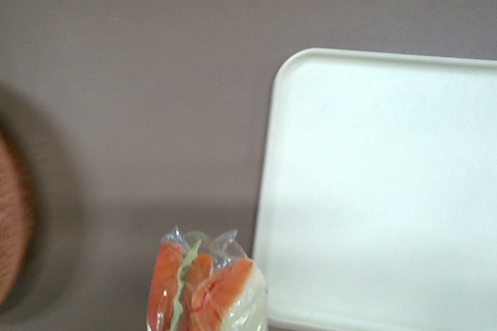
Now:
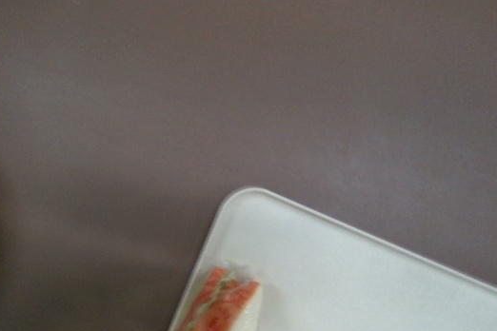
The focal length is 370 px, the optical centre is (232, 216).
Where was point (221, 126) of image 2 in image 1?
[248, 6]
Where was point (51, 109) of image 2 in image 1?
[81, 50]
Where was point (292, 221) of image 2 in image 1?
[348, 77]
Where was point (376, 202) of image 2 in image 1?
[433, 26]
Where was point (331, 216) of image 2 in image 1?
[388, 58]
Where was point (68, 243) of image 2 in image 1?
[135, 175]
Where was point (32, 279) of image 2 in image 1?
[113, 219]
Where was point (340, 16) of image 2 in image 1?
out of view
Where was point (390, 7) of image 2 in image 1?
out of view
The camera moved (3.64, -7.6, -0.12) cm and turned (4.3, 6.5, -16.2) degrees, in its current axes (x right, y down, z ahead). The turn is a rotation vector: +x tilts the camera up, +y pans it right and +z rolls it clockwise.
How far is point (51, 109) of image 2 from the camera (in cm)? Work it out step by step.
In image 1: (81, 50)
Lens distortion: small
Corrected for the turn = (81, 50) rotated by (-4.3, -6.5, 16.2) degrees = (87, 34)
Parallax in y = 34 - 109 = -75 px
Pixels from centre = 34 - 216 = -182 px
Depth = (focal length · move down - pixels from centre · move ahead) / parallax = (370 · (-7.6) - (-182) · (-0.12)) / (-75) = (-2812 - 21.84) / (-75) = -2833.84 / (-75) = 37.8 cm
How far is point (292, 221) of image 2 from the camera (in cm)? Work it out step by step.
In image 1: (348, 77)
Lens distortion: small
Corrected for the turn = (348, 77) rotated by (-4.3, -6.5, 16.2) degrees = (330, 141)
Parallax in y = 141 - 221 = -80 px
Pixels from centre = 141 - 216 = -75 px
Depth = (focal length · move down - pixels from centre · move ahead) / parallax = (370 · (-7.6) - (-75) · (-0.12)) / (-80) = (-2812 - 9) / (-80) = -2821 / (-80) = 35.3 cm
